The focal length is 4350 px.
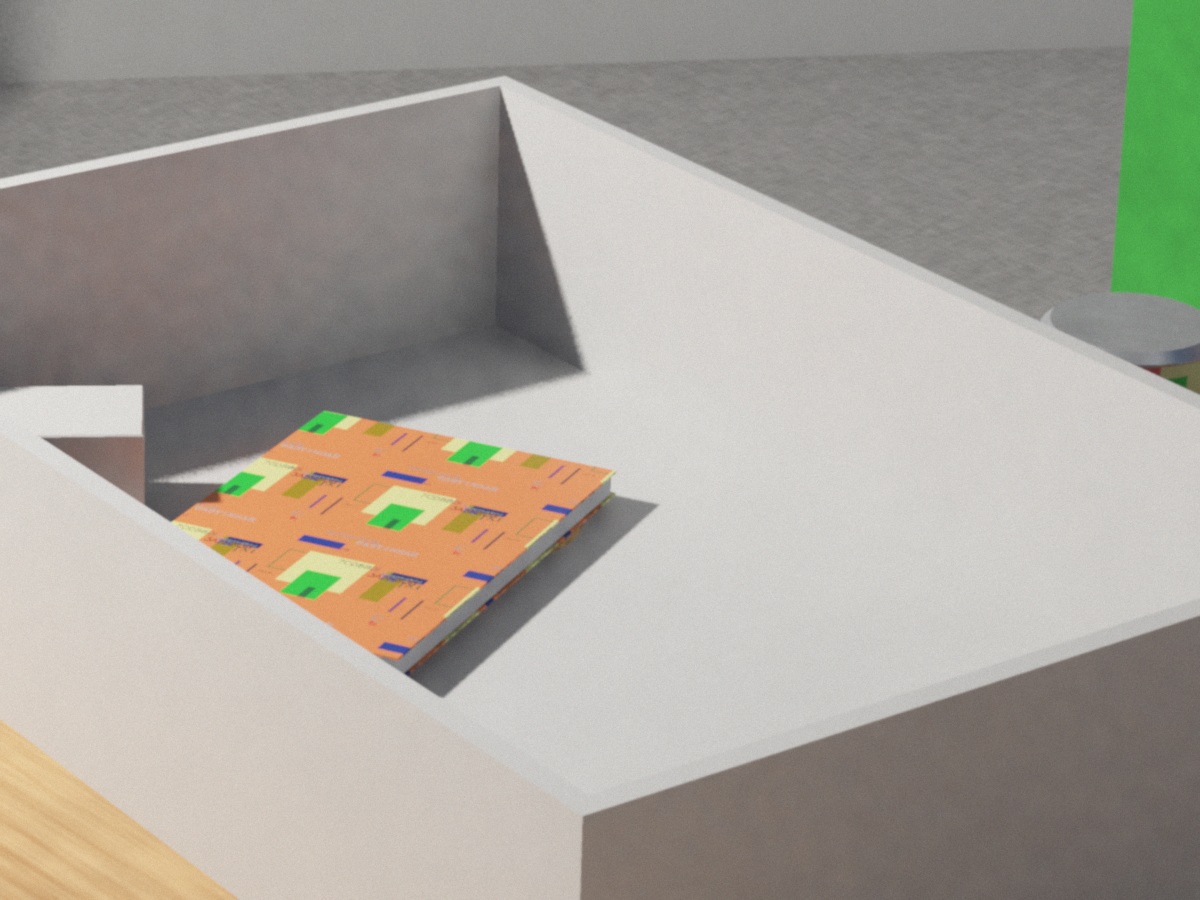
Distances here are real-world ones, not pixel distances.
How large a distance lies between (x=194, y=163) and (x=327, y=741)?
0.50 meters

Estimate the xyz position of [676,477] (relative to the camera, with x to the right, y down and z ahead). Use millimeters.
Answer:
(33, 12, 1868)

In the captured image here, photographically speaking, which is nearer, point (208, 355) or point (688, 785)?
point (688, 785)

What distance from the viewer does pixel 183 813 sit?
1.54 m

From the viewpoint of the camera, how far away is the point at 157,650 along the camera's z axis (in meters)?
1.53

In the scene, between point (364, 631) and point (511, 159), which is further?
point (511, 159)

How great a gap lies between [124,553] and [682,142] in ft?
11.21

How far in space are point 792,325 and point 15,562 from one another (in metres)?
0.39

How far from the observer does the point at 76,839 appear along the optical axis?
156.1 cm

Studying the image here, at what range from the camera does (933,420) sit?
5.838 feet

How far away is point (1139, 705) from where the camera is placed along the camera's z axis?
1.48m

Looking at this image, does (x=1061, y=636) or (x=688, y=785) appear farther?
(x=1061, y=636)

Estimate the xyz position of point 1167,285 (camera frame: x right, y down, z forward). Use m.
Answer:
(0.452, -0.131, 3.462)

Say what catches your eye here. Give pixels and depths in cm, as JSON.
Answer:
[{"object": "book", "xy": [394, 527], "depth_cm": 177.5}]

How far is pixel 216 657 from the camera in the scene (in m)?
1.50

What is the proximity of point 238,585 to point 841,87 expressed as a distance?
12.117 feet

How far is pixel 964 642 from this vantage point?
1725 millimetres

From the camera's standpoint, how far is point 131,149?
4847mm
